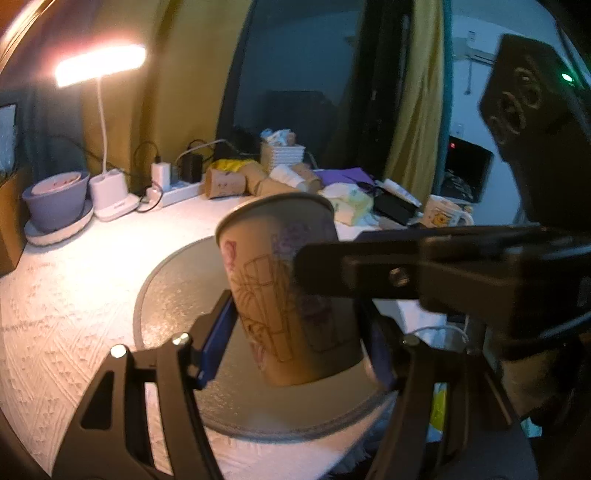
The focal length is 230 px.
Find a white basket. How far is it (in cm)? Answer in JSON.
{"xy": [272, 156], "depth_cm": 56.9}
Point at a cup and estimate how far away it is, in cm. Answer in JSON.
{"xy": [302, 339], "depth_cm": 8.7}
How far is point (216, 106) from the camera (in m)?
0.467
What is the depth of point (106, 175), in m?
0.340
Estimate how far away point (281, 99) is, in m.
0.742
